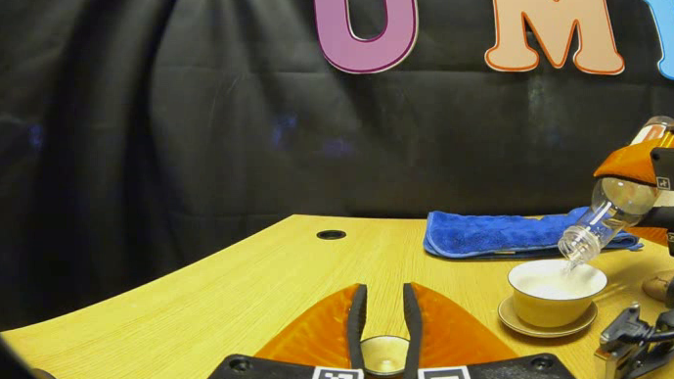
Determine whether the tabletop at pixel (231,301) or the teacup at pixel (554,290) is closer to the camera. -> teacup
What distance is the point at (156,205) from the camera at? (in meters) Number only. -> 0.600
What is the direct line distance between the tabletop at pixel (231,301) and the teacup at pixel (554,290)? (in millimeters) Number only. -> 311
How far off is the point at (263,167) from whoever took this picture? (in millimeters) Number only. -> 692
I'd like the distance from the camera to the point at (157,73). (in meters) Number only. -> 0.521
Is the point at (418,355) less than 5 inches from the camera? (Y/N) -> Y
